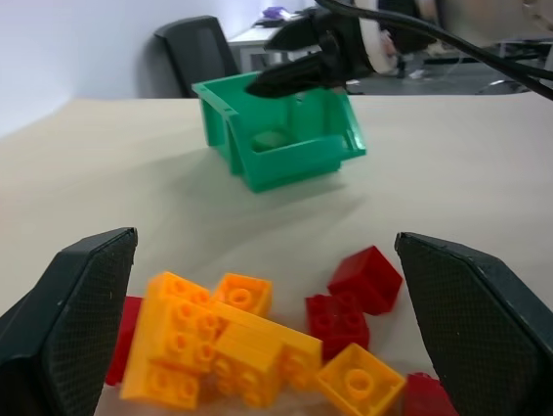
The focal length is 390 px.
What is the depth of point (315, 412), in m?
0.19
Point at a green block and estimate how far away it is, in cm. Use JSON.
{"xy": [265, 155], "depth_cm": 35.9}
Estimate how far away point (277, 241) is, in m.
0.31
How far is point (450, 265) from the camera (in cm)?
7.8
